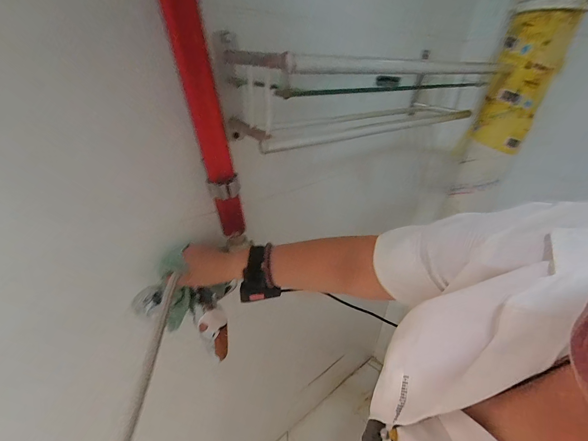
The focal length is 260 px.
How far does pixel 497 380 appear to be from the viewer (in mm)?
195

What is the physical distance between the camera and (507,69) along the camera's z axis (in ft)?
1.803

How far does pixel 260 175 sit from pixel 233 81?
635 mm

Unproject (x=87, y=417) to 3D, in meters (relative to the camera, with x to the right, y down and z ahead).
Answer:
(-0.367, 0.352, 0.467)

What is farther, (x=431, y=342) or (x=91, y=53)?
(x=91, y=53)

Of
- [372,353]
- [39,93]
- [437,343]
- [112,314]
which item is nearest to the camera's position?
[437,343]

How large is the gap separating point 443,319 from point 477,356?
0.146 feet

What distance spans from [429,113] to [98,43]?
713 millimetres

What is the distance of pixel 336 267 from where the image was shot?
425 millimetres

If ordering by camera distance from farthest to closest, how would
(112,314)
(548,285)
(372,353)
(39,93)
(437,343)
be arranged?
1. (372,353)
2. (112,314)
3. (39,93)
4. (437,343)
5. (548,285)

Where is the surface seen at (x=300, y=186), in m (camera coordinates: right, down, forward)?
(0.027, -0.130, 1.000)

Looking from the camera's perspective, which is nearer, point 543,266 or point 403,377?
point 543,266

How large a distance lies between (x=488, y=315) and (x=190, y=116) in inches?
16.09

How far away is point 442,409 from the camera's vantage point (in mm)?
212

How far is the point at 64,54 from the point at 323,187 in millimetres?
773

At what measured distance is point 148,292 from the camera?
450 millimetres

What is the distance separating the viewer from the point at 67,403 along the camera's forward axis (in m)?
0.445

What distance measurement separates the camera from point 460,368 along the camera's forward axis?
22.3cm

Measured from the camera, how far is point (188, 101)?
35.4cm

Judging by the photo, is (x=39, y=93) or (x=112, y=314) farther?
(x=112, y=314)

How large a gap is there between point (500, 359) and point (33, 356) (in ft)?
1.963

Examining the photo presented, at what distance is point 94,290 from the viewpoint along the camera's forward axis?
404mm

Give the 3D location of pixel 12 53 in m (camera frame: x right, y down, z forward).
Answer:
(-0.300, -0.178, 0.279)
